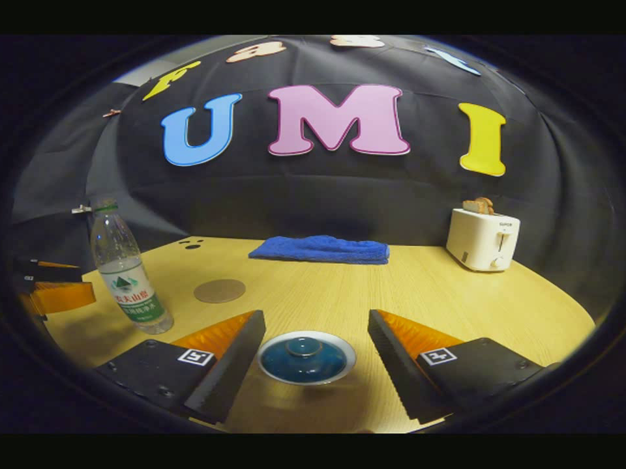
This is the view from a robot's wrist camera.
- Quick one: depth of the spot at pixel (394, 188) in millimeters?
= 563
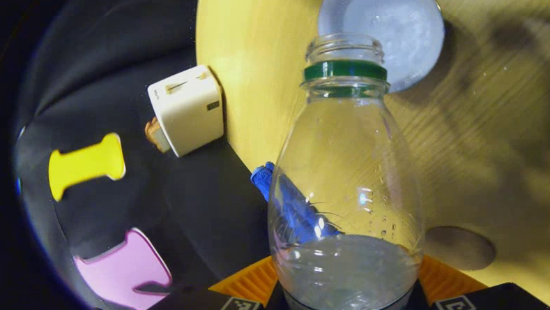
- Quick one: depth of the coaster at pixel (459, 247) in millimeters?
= 161
